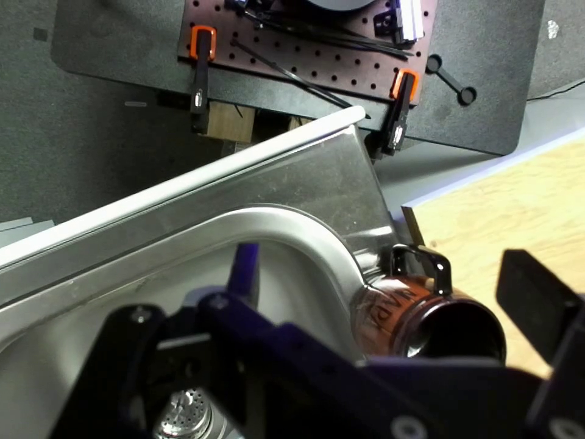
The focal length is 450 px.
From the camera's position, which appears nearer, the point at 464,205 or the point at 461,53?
the point at 464,205

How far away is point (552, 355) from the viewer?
13.0 centimetres

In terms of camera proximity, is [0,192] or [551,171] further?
[0,192]

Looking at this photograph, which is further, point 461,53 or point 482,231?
point 461,53

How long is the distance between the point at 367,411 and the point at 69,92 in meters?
1.379

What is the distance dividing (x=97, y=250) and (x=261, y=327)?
1.115ft

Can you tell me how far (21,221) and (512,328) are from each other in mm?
1252

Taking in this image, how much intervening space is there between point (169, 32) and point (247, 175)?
0.802 ft

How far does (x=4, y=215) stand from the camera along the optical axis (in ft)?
4.057

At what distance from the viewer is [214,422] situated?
1.623 ft

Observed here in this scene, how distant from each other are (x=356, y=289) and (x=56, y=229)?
0.864 feet

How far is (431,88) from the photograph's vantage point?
59.6 cm

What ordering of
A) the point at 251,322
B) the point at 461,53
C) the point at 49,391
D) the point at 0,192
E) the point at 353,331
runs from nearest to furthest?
1. the point at 251,322
2. the point at 353,331
3. the point at 49,391
4. the point at 461,53
5. the point at 0,192

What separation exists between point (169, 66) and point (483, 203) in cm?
39.1

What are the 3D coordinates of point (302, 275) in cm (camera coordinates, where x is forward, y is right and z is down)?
(51.1, 1.1, 6.4)

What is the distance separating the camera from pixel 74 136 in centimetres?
124.6

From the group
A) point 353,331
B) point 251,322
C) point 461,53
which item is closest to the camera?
point 251,322

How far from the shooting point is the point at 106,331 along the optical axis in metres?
0.101

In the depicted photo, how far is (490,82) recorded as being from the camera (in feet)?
1.997

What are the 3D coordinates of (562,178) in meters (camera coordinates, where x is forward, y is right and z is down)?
(0.452, 0.270, -0.041)

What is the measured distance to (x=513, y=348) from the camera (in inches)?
18.36

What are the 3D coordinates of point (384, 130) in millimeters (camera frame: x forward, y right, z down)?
(595, 121, -118)

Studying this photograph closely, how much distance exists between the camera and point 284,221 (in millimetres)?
422
